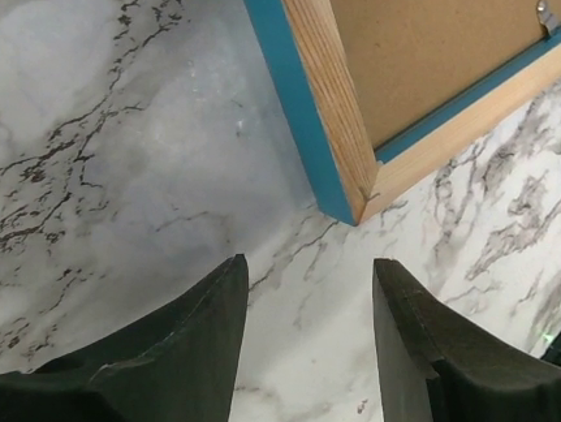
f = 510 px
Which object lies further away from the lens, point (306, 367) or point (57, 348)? Point (306, 367), I'd say.
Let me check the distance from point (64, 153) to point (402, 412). I'd say 102 millimeters.
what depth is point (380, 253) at 207 millimeters.
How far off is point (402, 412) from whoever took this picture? Approximately 99 millimeters.
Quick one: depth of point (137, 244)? 151 millimeters.
